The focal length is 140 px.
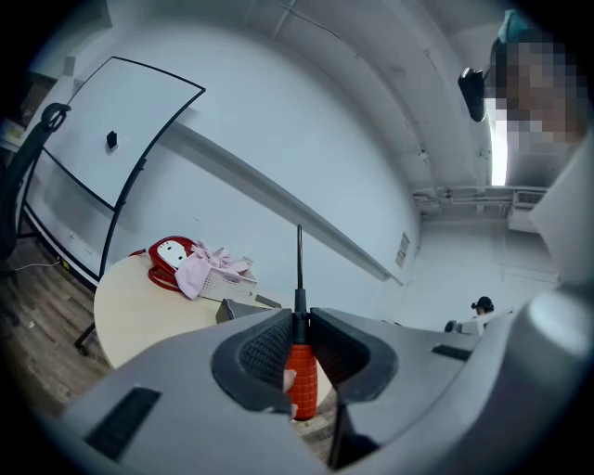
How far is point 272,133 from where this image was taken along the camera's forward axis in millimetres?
903

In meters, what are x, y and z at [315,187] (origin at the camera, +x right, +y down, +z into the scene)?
(0.136, -0.411, 1.112)

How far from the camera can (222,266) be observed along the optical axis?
54.0 centimetres

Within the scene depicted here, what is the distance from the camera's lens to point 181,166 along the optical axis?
2.463 feet

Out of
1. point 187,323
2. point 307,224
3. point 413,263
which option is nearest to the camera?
point 187,323

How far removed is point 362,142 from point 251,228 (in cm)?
154.7

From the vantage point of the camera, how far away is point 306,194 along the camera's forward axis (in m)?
1.083

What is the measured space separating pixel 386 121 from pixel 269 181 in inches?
68.69

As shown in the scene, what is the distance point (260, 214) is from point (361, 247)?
108.7cm

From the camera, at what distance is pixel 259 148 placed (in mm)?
876

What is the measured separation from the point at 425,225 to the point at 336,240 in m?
2.477

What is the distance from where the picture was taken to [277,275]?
1.164 metres

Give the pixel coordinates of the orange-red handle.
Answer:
[302, 384]

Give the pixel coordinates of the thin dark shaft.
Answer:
(300, 260)

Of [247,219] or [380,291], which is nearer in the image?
[247,219]

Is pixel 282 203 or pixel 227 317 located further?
pixel 282 203

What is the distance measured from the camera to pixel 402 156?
1575 millimetres

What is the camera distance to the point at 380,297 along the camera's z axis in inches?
79.03

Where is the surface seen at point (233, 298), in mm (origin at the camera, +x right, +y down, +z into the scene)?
(-279, 261, 541)
